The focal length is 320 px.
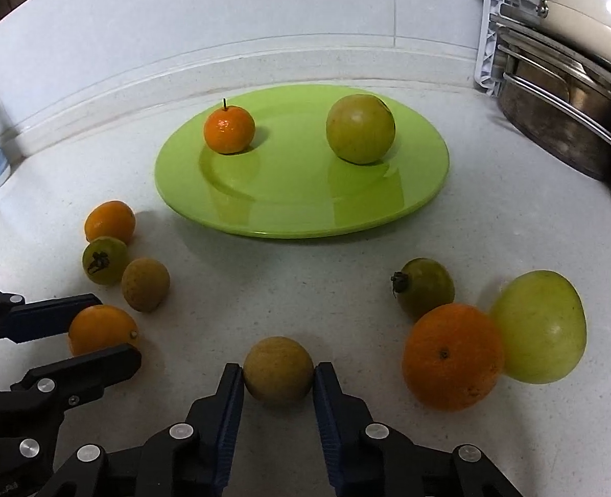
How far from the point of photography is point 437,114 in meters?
0.296

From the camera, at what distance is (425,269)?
0.433ft

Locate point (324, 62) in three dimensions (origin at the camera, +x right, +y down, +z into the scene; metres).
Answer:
(0.028, -0.236, 0.348)

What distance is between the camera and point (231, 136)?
8.62 inches

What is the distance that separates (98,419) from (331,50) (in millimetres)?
421

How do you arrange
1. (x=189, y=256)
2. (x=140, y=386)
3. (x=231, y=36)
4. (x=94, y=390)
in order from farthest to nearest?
(x=231, y=36) > (x=189, y=256) > (x=140, y=386) > (x=94, y=390)

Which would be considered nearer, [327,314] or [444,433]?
[444,433]

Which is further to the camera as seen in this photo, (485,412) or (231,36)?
(231,36)

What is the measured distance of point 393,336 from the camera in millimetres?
137

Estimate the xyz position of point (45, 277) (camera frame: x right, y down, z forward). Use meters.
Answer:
(-0.189, 0.015, 0.171)

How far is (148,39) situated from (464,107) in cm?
39.2

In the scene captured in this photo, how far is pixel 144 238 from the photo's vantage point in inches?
7.39

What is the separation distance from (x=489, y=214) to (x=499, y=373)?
13.3cm

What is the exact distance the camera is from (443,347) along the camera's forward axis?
0.322ft

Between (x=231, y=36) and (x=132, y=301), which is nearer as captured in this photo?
(x=132, y=301)

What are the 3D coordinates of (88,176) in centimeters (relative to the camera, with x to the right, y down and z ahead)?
(-21.5, -8.1, 25.8)

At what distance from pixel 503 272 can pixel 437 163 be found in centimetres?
8.4

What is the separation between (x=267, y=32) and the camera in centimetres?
32.4

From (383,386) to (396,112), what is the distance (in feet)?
0.746

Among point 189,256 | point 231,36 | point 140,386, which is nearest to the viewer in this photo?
point 140,386

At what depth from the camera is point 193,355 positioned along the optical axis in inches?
5.26

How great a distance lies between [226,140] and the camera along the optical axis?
221 mm

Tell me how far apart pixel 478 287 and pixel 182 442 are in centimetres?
15.7
